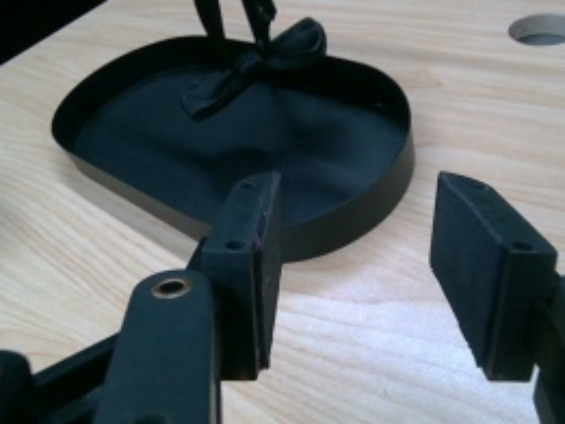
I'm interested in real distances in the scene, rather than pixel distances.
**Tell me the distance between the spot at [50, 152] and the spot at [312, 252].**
26.7cm.

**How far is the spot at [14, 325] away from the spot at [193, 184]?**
12.9cm.

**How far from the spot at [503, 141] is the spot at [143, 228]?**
22.6cm.

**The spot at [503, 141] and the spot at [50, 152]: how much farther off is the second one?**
13.2cm.

